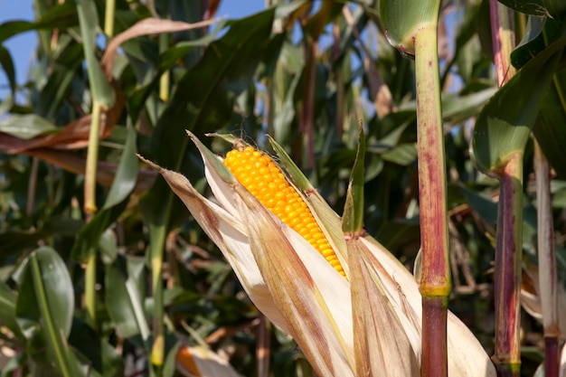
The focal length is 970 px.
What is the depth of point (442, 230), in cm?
67.9
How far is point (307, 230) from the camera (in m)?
0.802
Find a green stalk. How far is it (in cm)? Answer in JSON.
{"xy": [91, 211], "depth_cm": 129.7}
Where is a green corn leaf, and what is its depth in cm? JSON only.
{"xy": [514, 111], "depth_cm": 80.8}
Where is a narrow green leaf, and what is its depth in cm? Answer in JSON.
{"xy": [355, 193], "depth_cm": 70.8}
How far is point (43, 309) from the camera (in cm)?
123.2
